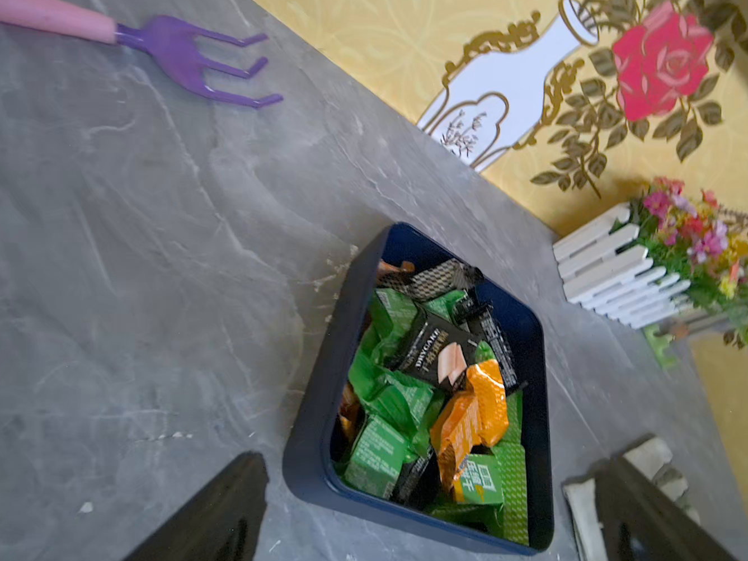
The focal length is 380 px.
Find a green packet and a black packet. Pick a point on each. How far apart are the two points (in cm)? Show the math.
Green packet: pixel (378, 453), depth: about 23.3 cm
Black packet: pixel (434, 335), depth: about 25.9 cm
Gap in the image plane: about 7.4 cm
Depth gap = 25.9 - 23.3 = 2.6 cm
Straight-line distance = sqrt(gap in the image plane^2 + depth gap^2) = sqrt(7.4^2 + 2.6^2) = 7.8 cm
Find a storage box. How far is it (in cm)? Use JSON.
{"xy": [311, 477], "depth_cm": 20.1}
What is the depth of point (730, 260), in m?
0.466
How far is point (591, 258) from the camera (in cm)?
52.2
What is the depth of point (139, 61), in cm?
28.6
